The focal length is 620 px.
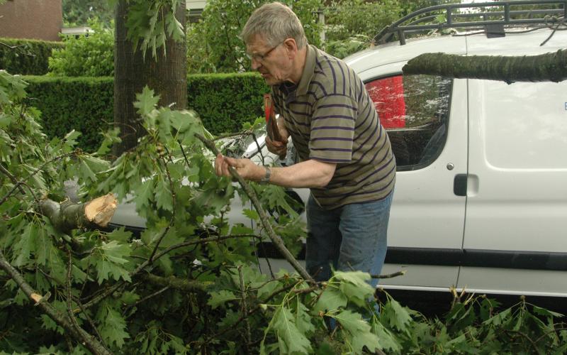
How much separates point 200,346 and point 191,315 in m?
0.32

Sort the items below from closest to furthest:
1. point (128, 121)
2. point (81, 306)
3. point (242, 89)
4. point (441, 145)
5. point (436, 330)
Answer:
1. point (81, 306)
2. point (436, 330)
3. point (441, 145)
4. point (128, 121)
5. point (242, 89)

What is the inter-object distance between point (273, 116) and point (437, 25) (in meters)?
1.70

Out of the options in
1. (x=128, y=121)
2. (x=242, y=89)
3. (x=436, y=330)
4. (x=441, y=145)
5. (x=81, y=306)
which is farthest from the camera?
(x=242, y=89)

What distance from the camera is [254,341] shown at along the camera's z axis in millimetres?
2502

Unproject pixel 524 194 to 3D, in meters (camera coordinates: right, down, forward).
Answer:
(1.44, 0.10, 3.73)

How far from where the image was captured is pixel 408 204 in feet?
12.7

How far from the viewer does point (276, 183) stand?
244 cm

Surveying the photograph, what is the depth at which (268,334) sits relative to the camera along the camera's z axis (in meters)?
2.35

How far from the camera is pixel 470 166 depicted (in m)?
3.78

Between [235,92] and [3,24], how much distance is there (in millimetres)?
20457

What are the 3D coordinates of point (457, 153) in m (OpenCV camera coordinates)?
(1.06, -0.15, 3.81)

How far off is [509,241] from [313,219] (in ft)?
4.52

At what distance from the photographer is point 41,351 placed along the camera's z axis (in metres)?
2.39

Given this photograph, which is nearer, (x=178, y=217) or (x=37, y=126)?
(x=178, y=217)

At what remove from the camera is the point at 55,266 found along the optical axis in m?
2.51

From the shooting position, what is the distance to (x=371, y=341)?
1.88m

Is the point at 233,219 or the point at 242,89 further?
the point at 242,89

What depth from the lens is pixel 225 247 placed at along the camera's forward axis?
303 cm

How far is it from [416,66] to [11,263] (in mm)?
1837

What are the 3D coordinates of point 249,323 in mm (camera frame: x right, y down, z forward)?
(-135, 586, 2506)

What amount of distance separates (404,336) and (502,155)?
1608mm
